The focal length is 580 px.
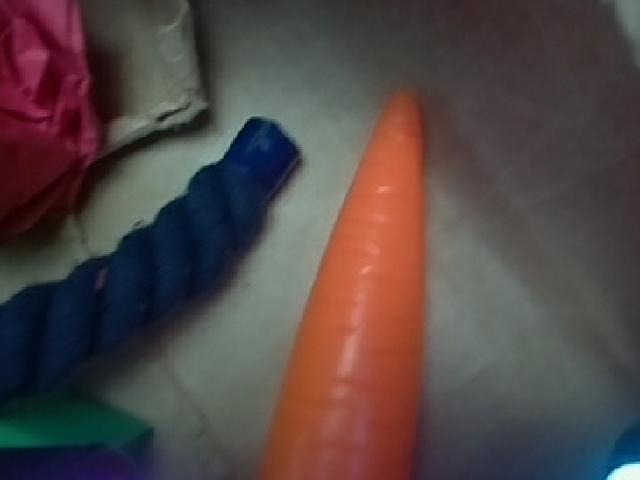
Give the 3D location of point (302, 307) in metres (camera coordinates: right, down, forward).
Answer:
(-0.004, 0.015, 0.126)

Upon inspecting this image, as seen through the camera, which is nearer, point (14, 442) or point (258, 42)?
point (14, 442)

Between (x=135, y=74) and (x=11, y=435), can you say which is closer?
(x=11, y=435)

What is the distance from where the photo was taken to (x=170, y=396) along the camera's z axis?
0.418 ft

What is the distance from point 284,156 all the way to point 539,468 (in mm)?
85

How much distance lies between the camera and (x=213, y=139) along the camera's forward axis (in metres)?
0.130

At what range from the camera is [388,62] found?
0.408ft

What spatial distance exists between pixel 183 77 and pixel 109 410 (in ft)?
0.238

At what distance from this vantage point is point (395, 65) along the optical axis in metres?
0.124

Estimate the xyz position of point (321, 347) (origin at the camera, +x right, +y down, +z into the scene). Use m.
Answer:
(0.000, 0.020, 0.107)

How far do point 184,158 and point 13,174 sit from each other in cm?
3.8

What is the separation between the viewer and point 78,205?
132 millimetres

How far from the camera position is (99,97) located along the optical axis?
132mm

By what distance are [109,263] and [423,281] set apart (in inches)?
2.30

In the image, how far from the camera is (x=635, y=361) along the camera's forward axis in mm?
116

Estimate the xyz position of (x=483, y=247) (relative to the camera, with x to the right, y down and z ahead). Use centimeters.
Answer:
(3.5, 0.2, 12.2)

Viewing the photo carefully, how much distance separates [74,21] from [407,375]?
3.44 inches

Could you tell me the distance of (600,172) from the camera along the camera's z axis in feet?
0.389

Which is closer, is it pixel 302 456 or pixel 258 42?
pixel 302 456

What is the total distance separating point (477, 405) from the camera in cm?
12.0

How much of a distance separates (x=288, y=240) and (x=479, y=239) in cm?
4.1
